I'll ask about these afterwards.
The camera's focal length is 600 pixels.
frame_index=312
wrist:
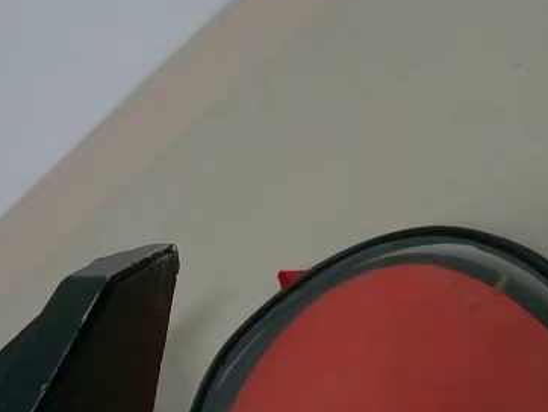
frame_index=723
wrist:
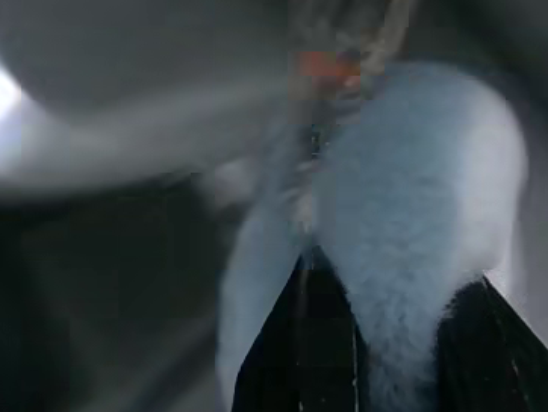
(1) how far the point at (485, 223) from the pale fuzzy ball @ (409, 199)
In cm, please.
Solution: About 1.1 centimeters.
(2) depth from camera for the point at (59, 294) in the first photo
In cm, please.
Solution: 7.3 centimeters or so.
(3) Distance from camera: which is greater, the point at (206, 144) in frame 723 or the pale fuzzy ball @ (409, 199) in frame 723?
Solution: The point at (206, 144) in frame 723, by depth.
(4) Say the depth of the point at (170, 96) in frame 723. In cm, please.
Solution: 25.2 centimeters.
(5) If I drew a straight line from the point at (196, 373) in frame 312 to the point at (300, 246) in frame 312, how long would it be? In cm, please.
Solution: It comes to 7.8 centimeters.
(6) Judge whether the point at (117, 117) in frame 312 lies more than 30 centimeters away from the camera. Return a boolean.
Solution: True
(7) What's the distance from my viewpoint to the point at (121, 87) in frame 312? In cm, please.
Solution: Roughly 62.4 centimeters.
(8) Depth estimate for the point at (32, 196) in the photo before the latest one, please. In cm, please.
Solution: The point at (32, 196) in the photo before the latest one sits about 63.5 centimeters away.
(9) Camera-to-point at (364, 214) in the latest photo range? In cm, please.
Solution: Somewhere near 7.6 centimeters.
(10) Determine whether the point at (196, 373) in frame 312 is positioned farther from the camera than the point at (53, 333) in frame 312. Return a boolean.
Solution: True
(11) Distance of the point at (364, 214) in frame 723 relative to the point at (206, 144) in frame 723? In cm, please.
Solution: Just about 20.2 centimeters.
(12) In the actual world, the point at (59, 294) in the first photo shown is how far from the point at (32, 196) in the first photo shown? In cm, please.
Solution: Around 60.6 centimeters.
